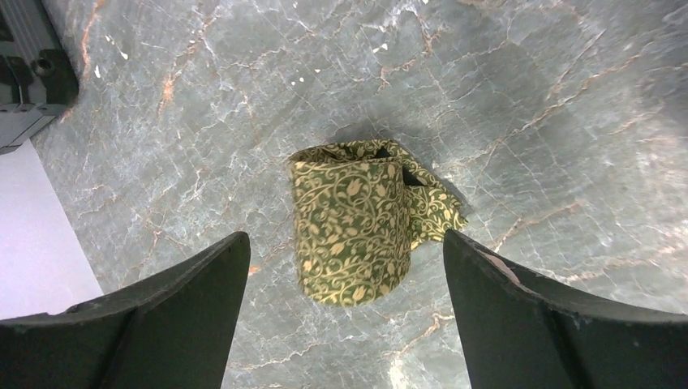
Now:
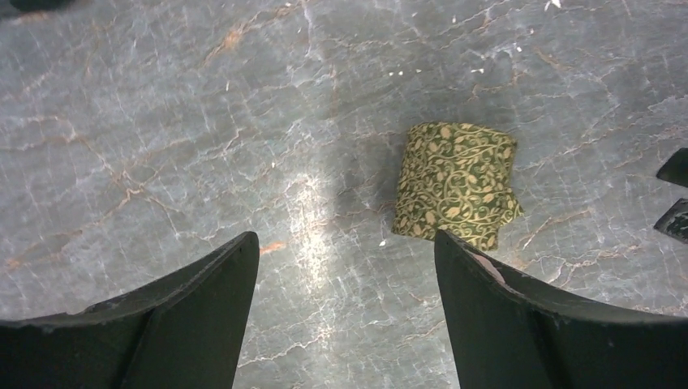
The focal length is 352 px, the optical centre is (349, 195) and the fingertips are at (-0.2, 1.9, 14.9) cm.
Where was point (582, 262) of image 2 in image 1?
[581, 275]
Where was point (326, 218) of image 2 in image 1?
[282, 242]
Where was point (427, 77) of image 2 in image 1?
[328, 75]
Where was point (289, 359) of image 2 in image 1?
[293, 364]
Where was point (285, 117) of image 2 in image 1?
[224, 153]
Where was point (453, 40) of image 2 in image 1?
[343, 19]
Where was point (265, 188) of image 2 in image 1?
[231, 220]
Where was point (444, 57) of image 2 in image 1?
[338, 44]
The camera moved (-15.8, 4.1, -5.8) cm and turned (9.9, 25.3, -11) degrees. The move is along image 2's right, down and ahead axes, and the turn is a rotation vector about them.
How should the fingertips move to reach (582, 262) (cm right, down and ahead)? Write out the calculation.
Same point in image 1: (581, 275)
Lens distortion: small
With the camera's turn undone = (581, 275) rotated by (-9.9, -25.3, 11) degrees = (385, 350)
Shift in x = 385 − 582 = -197 px
Pixels from centre = 385 − 349 = 36 px
Depth = (focal length × move right − pixels from centre × move ahead) ÷ shift = (352 × (-15.8) − 36 × (-5.8)) ÷ (-197) = (-5561.6 − (-208.8)) ÷ (-197) = -5352.8 ÷ (-197) = 27.2 cm
Right of the camera ≈ 18.3 cm
Down from the camera ≈ 5.3 cm
Offset = (right, down, depth) − fingertips = (18.3, 5.3, 27.2) − (-0.2, 1.9, 14.9) = (18.5, 3.4, 12.3) cm
Between the fingers? no
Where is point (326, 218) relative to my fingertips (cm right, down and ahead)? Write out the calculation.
Same point in image 1: (282, 242)
Lens distortion: small
With the camera's turn undone = (282, 242) rotated by (-9.9, -25.3, 11) degrees = (68, 290)
Shift in x = 68 − 326 = -258 px
Pixels from centre = 68 − 349 = -281 px
Depth = (focal length × move right − pixels from centre × move ahead) ÷ shift = (352 × (-15.8) − (-281) × (-5.8)) ÷ (-258) = (-5561.6 − 1629.8) ÷ (-258) = -7191.4 ÷ (-258) = 27.9 cm
Right of the camera = (x − centre x) × depth ÷ focal length = (326 − 349) × 27.9 ÷ 352 = -1.8 cm
Down from the camera = (y − centre y) × depth ÷ focal length = (218 − 195) × 27.9 ÷ 352 = 1.8 cm
Offset = (right, down, depth) − fingertips = (-1.8, 1.8, 27.9) − (-0.2, 1.9, 14.9) = (-1.6, -0.1, 13.0) cm
Between the fingers? no
